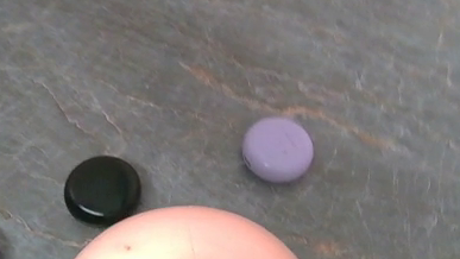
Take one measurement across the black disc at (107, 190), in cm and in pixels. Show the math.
Real span ≈ 4.7 cm
Edge pixels: (64, 190), (140, 190)
Span in the image = 140 - 64 = 76 px
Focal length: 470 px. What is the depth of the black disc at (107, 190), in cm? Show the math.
Depth = focal length · real span / span in the image = 470 · 4.7 / 76 = 29.1 cm
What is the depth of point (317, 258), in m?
0.296
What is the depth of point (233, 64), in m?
0.386
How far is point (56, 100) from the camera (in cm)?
35.4
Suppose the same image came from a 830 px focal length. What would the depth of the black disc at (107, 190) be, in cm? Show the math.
Depth = focal length · real span / span in the image = 830 · 4.7 / 76 = 51.3 cm
